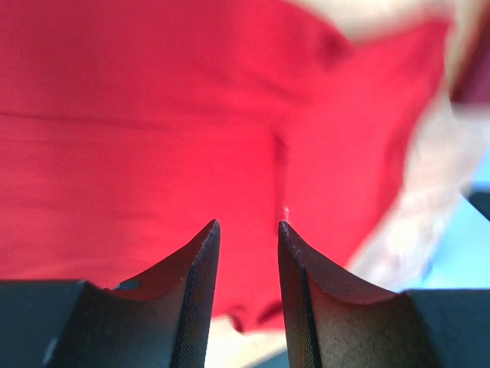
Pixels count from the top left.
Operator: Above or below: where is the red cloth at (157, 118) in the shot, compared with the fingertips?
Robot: above
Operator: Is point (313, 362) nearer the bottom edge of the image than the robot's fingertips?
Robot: yes
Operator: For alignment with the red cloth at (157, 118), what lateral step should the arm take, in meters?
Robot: 0.068 meters to the left
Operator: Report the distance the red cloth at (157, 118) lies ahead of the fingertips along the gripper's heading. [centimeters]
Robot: 9.8 centimeters
